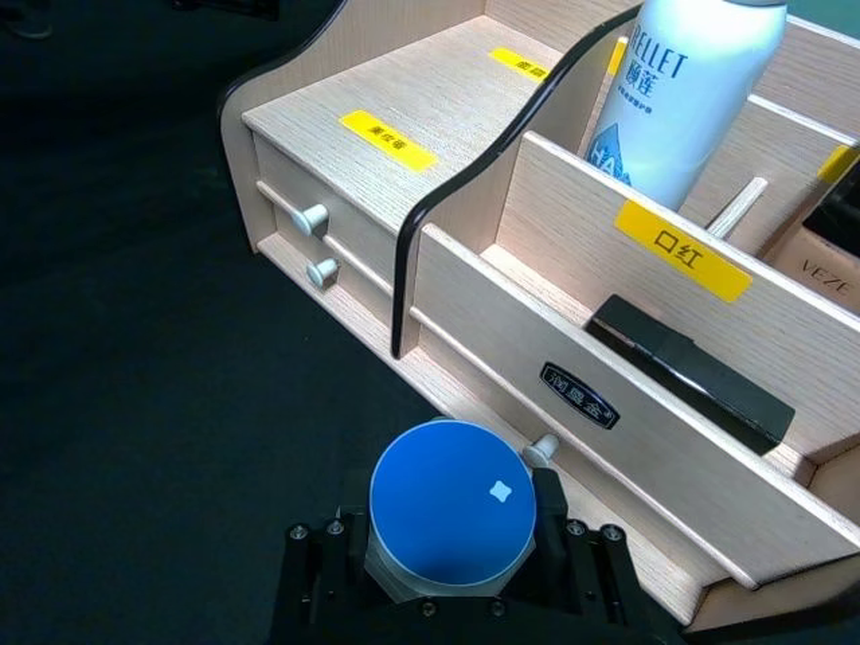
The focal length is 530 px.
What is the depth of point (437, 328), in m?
0.22
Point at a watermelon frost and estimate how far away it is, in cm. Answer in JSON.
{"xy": [453, 504], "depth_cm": 15.8}
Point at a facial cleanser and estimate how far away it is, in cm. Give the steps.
Position in the image: (684, 94)
Endpoints: (625, 53), (739, 110)
Size in the image = √((739 − 625)² + (110 − 53)²) = 127 px
Actual size ≈ 4.2 cm
Distance = focal length × actual size ÷ size in the image = 530 × 4.2 ÷ 127 = 17.5 cm
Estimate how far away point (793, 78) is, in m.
0.23
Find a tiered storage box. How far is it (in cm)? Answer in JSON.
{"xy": [444, 81], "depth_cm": 26.7}
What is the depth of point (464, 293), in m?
0.20
